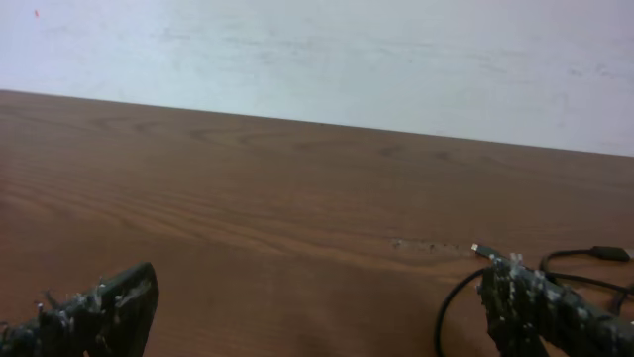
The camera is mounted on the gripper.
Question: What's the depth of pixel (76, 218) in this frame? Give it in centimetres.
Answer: 36.7

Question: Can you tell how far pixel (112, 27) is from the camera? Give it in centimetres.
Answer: 61.5

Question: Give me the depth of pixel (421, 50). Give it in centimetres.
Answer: 52.4

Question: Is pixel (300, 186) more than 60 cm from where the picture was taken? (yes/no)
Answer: no

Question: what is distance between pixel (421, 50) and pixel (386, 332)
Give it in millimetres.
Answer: 441

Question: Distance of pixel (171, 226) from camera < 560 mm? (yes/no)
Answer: yes

